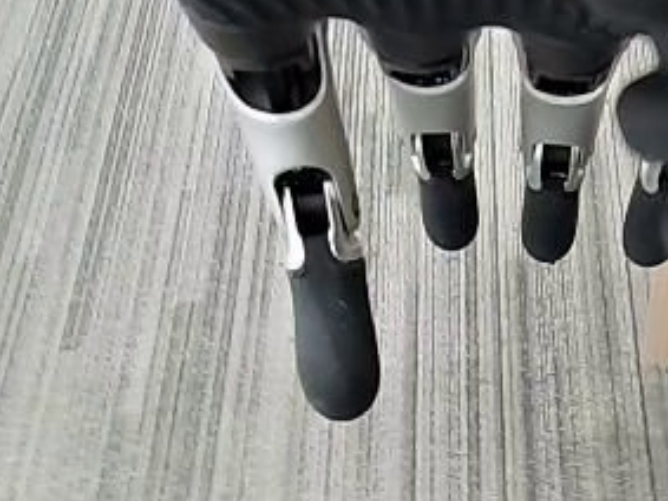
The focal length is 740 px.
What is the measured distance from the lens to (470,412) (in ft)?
1.779

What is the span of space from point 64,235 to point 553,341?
1.525 ft

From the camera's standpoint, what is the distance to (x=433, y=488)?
1.692ft

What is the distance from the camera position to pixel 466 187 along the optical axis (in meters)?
0.182

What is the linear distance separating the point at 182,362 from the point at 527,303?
0.952 feet

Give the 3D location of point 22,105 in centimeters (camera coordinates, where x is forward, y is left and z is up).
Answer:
(88.5, 30.3, 13.5)

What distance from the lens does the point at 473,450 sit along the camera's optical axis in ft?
1.716

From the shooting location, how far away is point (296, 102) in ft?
0.395

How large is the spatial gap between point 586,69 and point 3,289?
70.5 centimetres

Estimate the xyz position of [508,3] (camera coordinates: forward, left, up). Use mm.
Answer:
(79, -18, 24)

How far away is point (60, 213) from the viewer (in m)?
0.785

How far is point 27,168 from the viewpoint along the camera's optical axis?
830mm

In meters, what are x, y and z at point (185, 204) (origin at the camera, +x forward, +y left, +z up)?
(0.751, 0.131, 0.037)

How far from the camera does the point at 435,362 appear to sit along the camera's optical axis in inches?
22.77

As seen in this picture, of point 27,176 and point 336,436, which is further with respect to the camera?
point 27,176

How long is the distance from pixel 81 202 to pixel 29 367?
0.173 meters

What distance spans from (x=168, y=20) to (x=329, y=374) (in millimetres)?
825

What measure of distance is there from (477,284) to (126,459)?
31.2cm

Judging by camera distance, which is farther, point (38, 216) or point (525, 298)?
point (38, 216)

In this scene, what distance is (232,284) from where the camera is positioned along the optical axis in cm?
68.4
